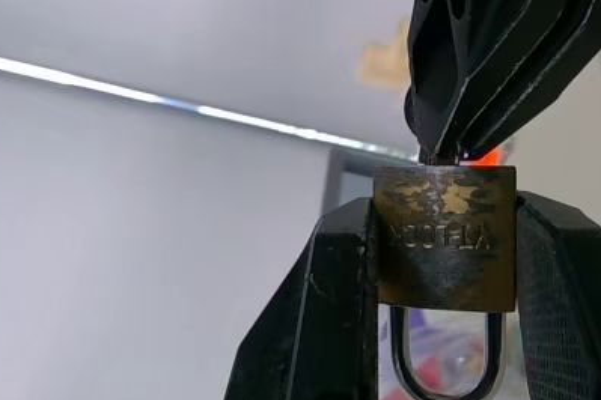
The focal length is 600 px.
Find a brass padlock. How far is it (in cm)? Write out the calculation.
Pixel: (445, 217)
Endpoints: (443, 308), (445, 165)
Size in the image = √((445 - 443)² + (308 - 165)²) = 143 px
True size ≈ 2.3 cm
Depth = focal length · true size / size in the image = 600 · 2.3 / 143 = 9.7 cm
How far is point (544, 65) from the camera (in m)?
0.09
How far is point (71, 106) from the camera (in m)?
0.89
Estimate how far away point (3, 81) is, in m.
0.88
